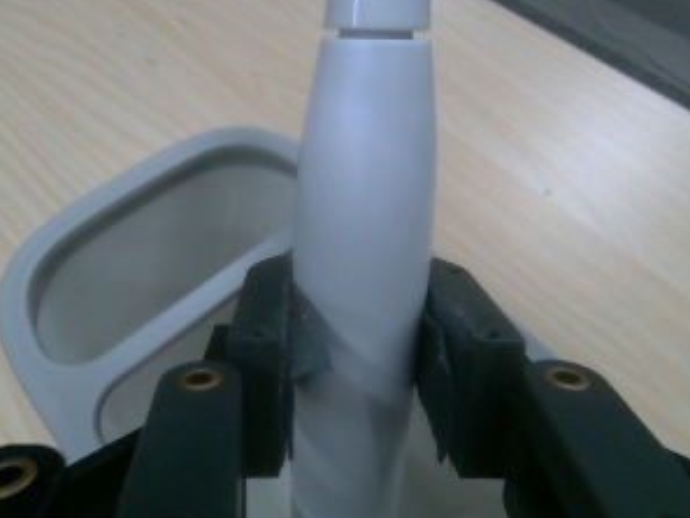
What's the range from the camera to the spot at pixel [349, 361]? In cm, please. 8.9 cm.
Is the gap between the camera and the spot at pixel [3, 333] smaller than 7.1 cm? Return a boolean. False
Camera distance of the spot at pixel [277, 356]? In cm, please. 7.1 cm.
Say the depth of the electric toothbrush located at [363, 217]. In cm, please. 8.3 cm.
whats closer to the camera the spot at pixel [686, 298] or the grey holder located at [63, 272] The grey holder located at [63, 272].
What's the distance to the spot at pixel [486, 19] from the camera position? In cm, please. 34.2 cm.
